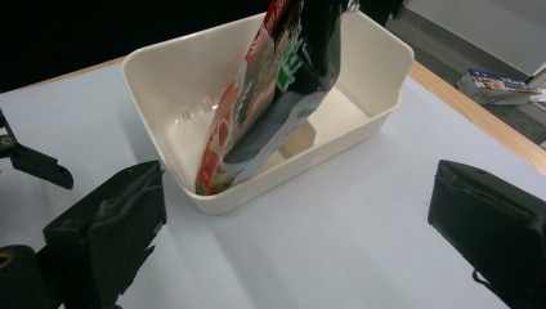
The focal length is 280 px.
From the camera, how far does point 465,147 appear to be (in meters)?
0.30

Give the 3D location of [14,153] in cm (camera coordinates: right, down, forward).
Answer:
(-17.8, 0.0, 19.2)

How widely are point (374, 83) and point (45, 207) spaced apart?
344mm

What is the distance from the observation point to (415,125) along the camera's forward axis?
322 millimetres

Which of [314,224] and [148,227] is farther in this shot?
[314,224]

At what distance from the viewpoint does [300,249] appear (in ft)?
0.78

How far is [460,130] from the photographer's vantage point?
320 millimetres

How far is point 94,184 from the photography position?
10.49 inches

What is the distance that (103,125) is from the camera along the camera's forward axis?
0.31 m

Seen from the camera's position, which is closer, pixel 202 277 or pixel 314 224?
pixel 202 277

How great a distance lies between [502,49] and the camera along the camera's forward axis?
132.5 cm

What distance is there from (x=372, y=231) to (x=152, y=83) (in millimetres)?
244

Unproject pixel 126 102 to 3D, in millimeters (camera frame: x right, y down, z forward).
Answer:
(-172, -61, 330)

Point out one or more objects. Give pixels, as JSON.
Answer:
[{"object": "snack bag", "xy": [271, 83]}]

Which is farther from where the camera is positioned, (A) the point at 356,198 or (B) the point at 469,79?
(B) the point at 469,79

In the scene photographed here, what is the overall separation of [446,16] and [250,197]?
1754 mm

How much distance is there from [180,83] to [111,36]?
1146mm

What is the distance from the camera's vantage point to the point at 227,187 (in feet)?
0.69
